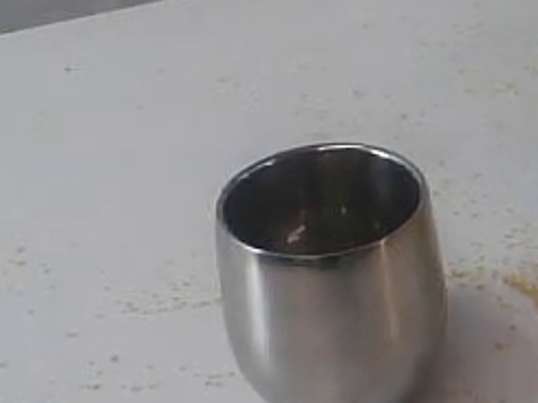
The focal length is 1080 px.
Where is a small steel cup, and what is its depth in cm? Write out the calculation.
Position in the image: (331, 278)
Edge pixels: (224, 300), (442, 269)
Apparent span = √((442 − 224)² + (300 − 269)²) = 220 px
Physical span ≈ 6.8 cm
Distance from the camera = focal length × physical span ÷ apparent span = 1080 × 6.8 ÷ 220 = 33.4 cm
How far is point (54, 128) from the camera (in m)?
0.559
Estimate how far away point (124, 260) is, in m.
0.452
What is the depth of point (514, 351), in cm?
37.4
